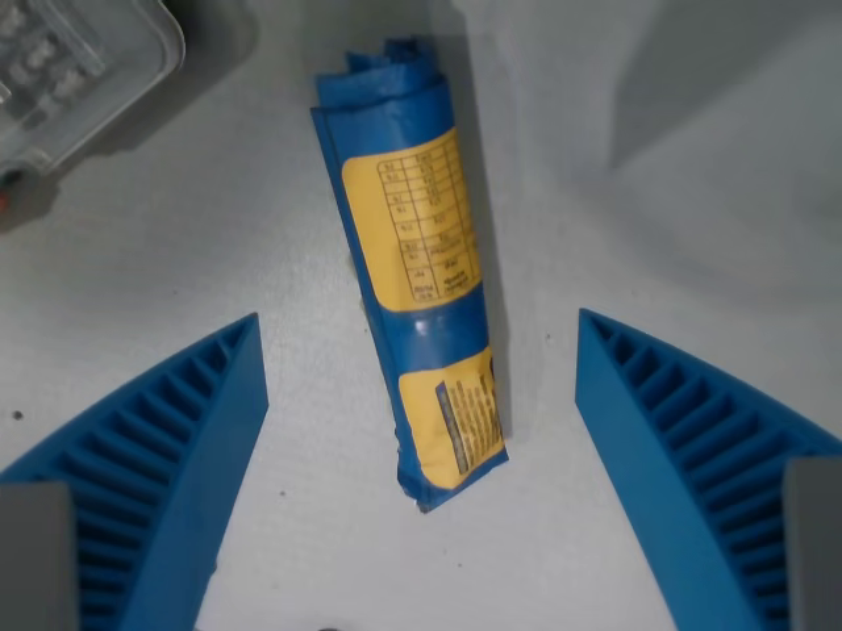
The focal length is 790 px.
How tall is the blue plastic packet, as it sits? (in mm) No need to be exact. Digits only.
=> 29
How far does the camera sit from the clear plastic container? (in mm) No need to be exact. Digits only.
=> 216
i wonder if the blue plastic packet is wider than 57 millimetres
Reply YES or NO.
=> NO
